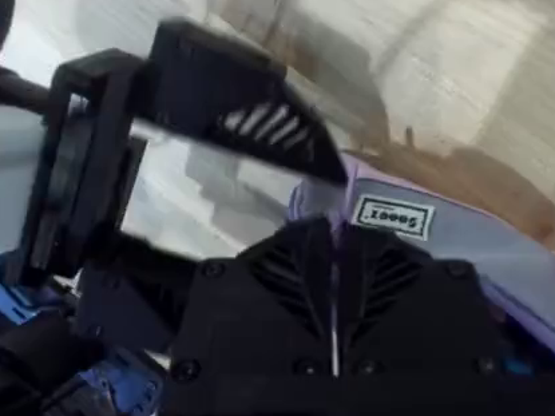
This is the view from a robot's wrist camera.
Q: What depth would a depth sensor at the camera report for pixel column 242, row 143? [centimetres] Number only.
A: 21.3
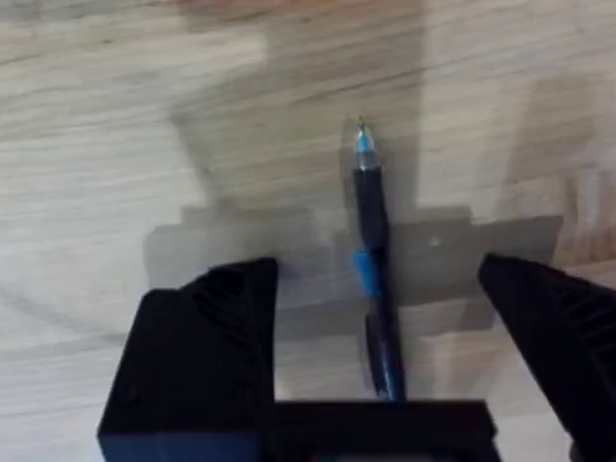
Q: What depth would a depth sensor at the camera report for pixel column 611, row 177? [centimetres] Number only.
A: 21.4
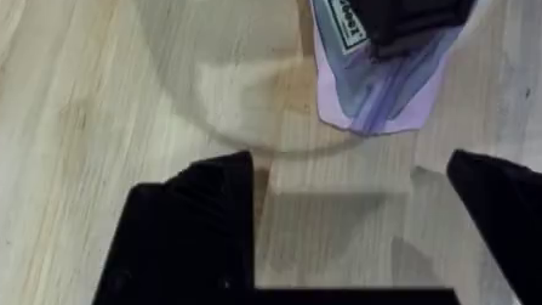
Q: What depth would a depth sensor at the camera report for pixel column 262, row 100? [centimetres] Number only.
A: 31.2
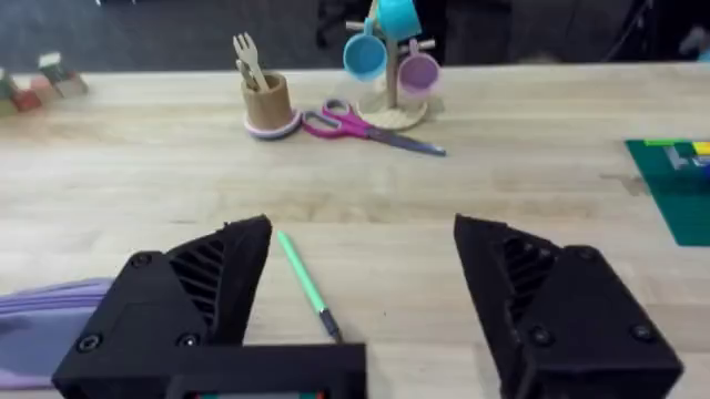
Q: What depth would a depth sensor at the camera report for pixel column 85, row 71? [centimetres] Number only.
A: 244.2
